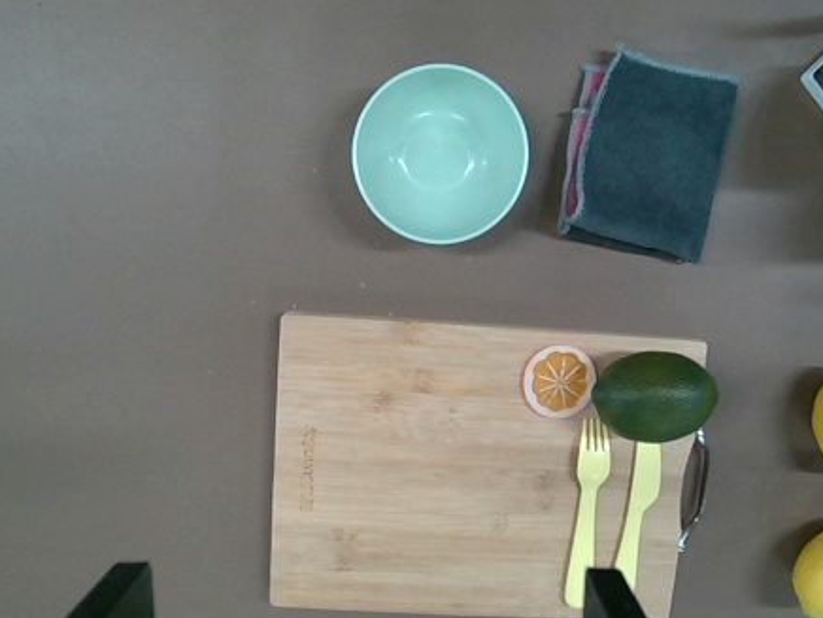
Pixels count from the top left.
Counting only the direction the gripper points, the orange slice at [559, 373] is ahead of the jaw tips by 39.6 centimeters.
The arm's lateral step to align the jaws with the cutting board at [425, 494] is 1.6 centimeters right.
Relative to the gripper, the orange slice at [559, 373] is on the right.
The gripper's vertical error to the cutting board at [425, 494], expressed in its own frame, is 12.6 centimeters down.
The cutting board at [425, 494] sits 57.6 centimeters from the camera.
